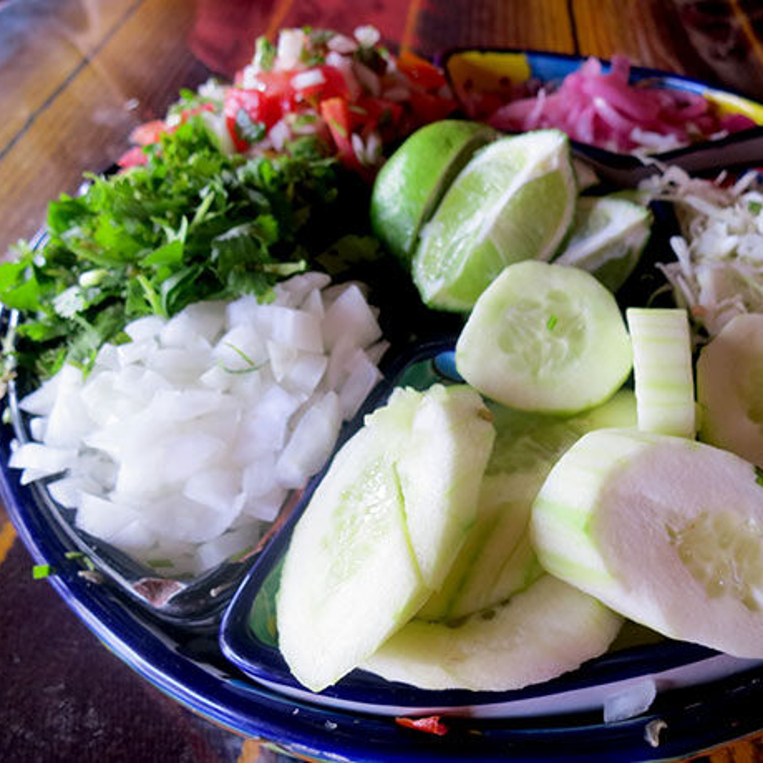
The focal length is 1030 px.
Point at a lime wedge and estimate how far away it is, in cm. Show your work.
Location: (496, 218)
Endpoints: (422, 297), (566, 136)
Size in pixels = sqrt((566 - 422)^2 + (297 - 136)^2) = 216 px
Real size: about 5.6 cm
Depth = focal length * real size / size in pixels = 1030 * 5.6 / 216 = 26.7 cm
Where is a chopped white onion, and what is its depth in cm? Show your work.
Location: (203, 422)
Endpoints: (57, 501), (379, 325)
Size in pixels = sqrt((379 - 57)^2 + (501 - 325)^2) = 367 px
Real size: about 8.7 cm
Depth = focal length * real size / size in pixels = 1030 * 8.7 / 367 = 24.4 cm
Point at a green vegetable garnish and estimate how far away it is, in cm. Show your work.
Location: (168, 242)
Endpoints: (9, 306), (340, 170)
Size in pixels = sqrt((340 - 9)^2 + (306 - 170)^2) = 358 px
Real size: about 9.3 cm
Depth = focal length * real size / size in pixels = 1030 * 9.3 / 358 = 26.8 cm
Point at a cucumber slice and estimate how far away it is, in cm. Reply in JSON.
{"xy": [690, 544], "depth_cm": 18.7}
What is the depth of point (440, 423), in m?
0.195
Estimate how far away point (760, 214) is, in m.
0.278
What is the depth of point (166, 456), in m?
0.236
